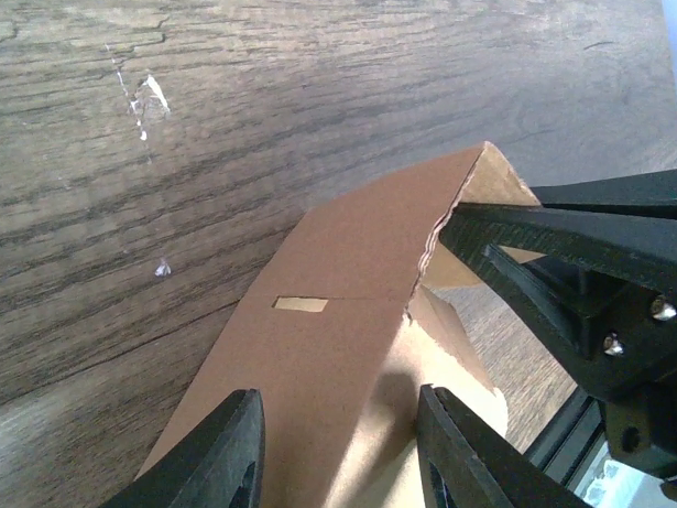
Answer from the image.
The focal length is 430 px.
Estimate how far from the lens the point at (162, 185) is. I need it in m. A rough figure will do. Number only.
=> 0.15
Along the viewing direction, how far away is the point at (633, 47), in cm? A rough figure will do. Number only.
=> 44
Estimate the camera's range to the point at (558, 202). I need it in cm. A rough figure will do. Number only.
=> 13
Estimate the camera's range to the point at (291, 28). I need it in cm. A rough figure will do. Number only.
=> 19
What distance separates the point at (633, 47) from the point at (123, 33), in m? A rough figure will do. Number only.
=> 0.50
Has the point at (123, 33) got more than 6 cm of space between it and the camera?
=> Yes.
